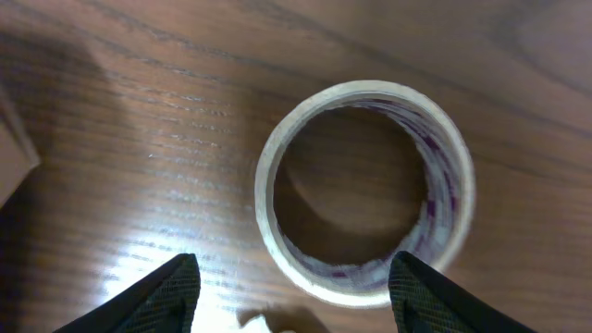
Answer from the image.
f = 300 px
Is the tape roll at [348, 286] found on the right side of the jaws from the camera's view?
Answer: yes
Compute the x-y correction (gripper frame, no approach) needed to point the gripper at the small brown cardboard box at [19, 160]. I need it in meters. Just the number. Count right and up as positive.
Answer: [-0.113, 0.022]
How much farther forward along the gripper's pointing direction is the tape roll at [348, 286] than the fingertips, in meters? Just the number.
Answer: 0.023
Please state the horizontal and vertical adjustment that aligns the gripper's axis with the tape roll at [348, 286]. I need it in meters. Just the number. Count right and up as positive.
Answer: [0.023, -0.028]
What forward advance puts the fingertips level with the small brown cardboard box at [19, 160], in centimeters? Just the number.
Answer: 3.9
